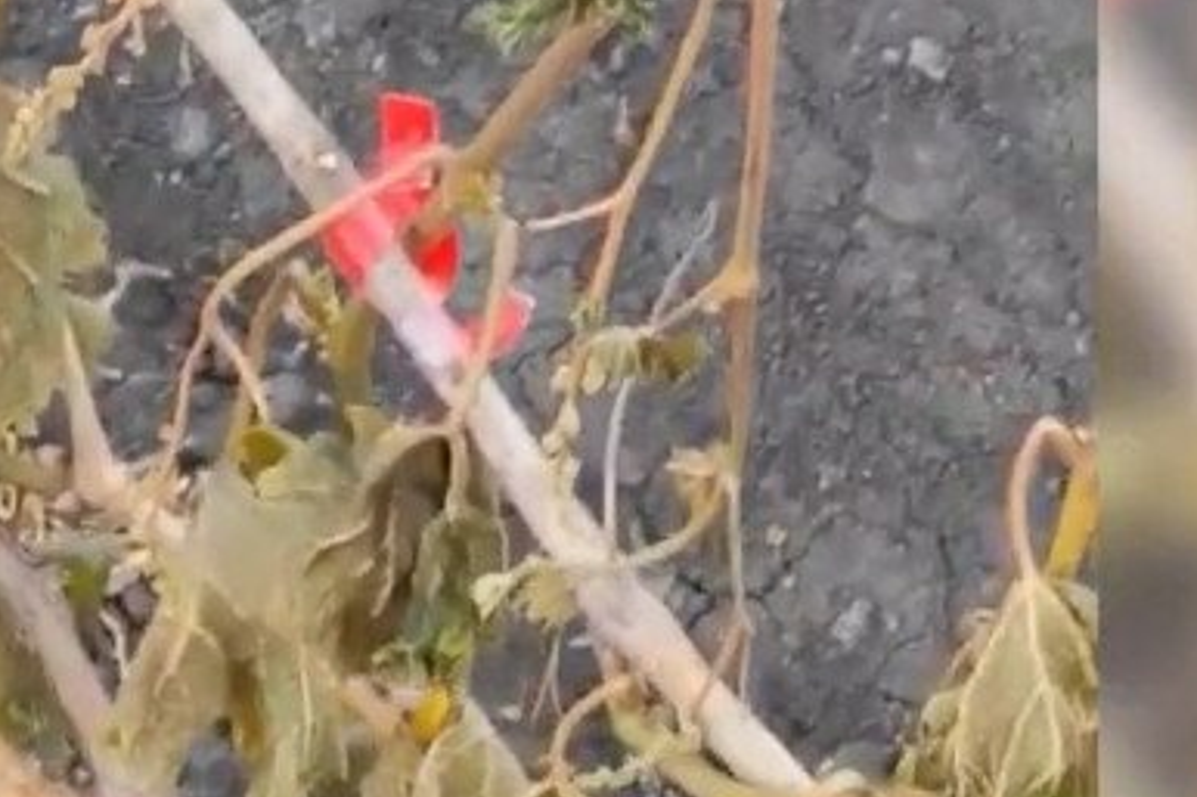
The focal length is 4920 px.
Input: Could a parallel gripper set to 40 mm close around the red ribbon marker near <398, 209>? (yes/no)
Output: yes
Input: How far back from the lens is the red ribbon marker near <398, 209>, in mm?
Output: 1127 mm
